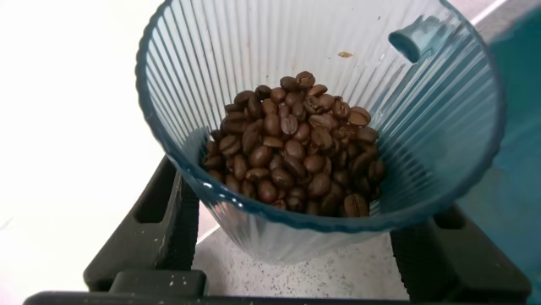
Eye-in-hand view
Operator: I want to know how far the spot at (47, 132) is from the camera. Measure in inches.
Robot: 11.5in
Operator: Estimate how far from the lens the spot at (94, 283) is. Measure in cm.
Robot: 6.5cm
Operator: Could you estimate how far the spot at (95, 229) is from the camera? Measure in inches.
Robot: 14.2in
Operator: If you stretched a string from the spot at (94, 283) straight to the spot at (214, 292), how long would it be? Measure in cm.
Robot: 32.7cm
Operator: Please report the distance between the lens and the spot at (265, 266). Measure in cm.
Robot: 32.0cm
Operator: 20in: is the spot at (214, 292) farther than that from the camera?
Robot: no
